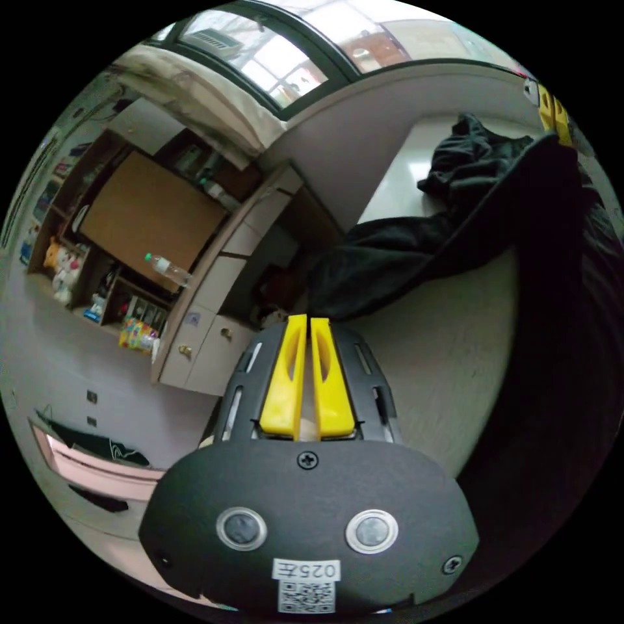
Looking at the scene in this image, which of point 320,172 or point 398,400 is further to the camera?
point 320,172

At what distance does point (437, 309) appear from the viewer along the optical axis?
0.504 ft

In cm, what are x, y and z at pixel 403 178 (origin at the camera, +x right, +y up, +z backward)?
(16.4, 26.0, -25.6)

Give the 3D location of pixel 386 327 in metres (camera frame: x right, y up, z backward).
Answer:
(0.074, -0.010, -0.182)

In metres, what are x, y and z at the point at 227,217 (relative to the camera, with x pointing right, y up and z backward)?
(-0.522, 0.593, -0.907)

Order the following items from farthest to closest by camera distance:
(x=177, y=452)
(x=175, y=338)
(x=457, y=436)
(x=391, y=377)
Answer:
1. (x=177, y=452)
2. (x=175, y=338)
3. (x=391, y=377)
4. (x=457, y=436)

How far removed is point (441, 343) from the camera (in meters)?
0.140

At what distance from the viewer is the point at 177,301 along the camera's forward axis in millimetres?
827

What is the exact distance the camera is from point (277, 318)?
1.332 m

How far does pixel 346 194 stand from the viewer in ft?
3.105

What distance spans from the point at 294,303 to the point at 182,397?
1399mm

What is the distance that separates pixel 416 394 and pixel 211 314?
3.077 feet

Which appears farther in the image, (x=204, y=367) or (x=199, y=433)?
(x=199, y=433)

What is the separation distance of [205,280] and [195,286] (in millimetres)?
56

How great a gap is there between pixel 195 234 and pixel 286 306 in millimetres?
910

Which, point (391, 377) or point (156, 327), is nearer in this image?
point (391, 377)

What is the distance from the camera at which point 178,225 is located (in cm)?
75.3

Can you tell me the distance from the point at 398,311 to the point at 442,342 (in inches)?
2.26

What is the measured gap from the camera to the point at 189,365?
2.643 ft

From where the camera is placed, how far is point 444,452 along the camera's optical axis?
99 millimetres

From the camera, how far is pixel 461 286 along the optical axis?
0.145 meters

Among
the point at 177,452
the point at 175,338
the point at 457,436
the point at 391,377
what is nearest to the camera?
the point at 457,436

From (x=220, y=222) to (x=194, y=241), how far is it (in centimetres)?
18.9
